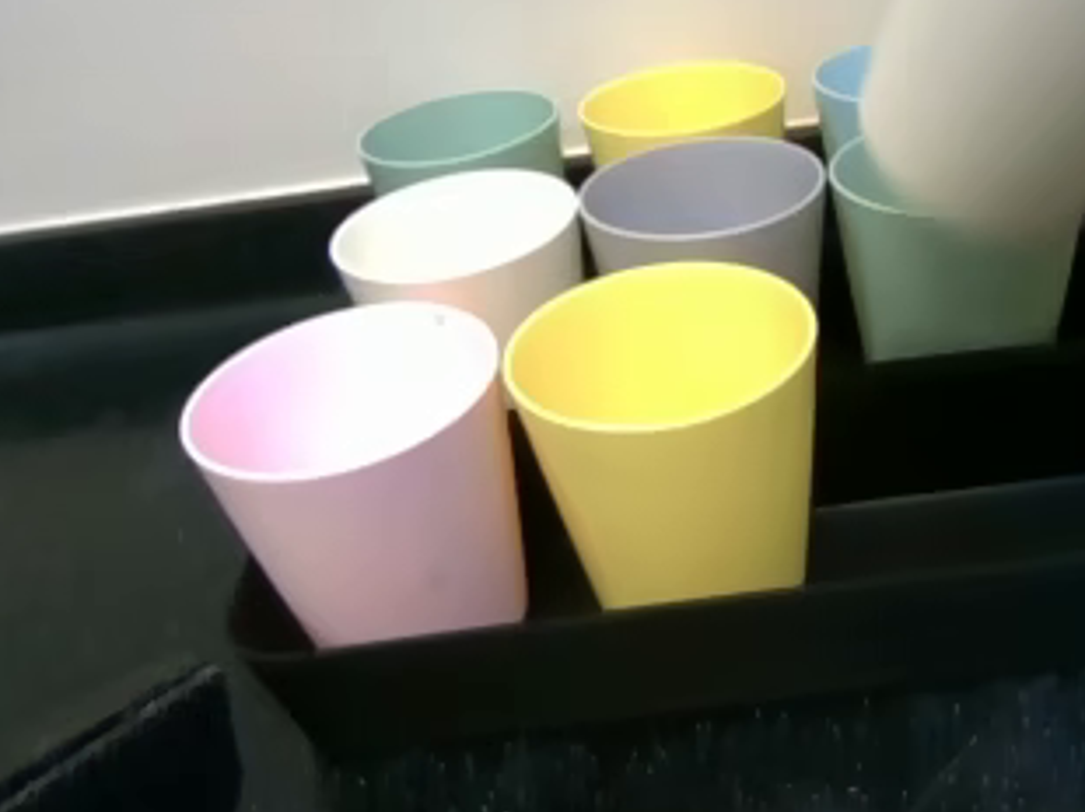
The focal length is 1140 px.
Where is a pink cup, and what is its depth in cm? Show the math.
Pixel: (274, 435)
Endpoints: (328, 316), (374, 638)
Size in the image = √((374 − 328)² + (638 − 316)²) = 325 px
Physical size ≈ 8.1 cm
Depth = focal length × physical size ÷ size in the image = 1140 × 8.1 ÷ 325 = 28.4 cm
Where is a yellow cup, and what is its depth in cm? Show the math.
Pixel: (663, 358)
Endpoints: (651, 269), (690, 595)
Size in the image = √((690 − 651)² + (595 − 269)²) = 328 px
Physical size ≈ 8.6 cm
Depth = focal length × physical size ÷ size in the image = 1140 × 8.6 ÷ 328 = 29.9 cm
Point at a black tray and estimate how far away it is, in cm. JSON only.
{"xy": [1062, 498], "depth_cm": 33.0}
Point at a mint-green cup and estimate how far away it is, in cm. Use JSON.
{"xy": [960, 292], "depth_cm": 32.7}
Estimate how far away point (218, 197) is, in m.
0.493
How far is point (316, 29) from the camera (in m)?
0.458
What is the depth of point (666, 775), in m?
0.272
